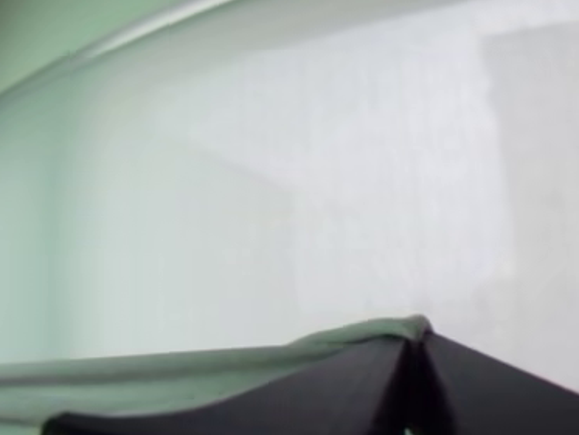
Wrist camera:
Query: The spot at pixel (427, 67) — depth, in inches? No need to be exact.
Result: 25 in
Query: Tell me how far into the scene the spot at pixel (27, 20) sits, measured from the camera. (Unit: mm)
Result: 1033 mm
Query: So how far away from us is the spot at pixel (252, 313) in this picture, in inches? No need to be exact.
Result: 28 in
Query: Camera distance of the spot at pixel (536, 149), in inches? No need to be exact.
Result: 22 in
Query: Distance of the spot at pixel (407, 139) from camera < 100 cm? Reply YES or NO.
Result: YES
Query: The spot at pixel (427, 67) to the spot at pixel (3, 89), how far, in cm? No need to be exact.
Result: 90 cm
